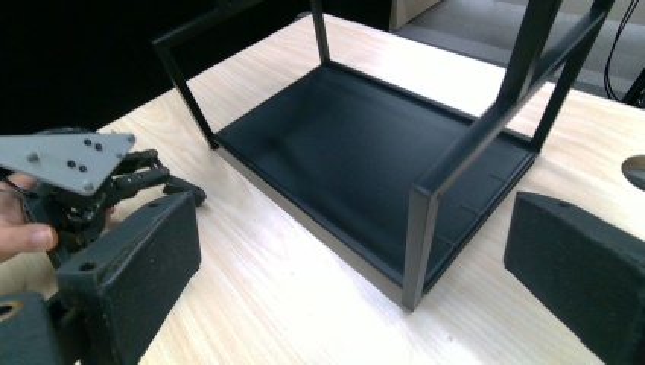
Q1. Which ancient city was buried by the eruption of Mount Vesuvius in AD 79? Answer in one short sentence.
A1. The Roman city of Pompeii was buried by the eruption.

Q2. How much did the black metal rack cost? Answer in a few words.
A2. Can't tell from the photo.

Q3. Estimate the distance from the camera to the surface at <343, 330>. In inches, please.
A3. about 9.3 in

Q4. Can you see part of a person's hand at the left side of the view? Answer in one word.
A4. Yes

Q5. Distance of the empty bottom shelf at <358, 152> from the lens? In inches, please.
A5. about 13.1 in

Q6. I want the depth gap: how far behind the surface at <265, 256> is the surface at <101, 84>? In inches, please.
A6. about 34.2 in

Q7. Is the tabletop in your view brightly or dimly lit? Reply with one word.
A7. Brightly

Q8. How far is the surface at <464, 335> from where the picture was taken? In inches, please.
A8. about 8.7 in

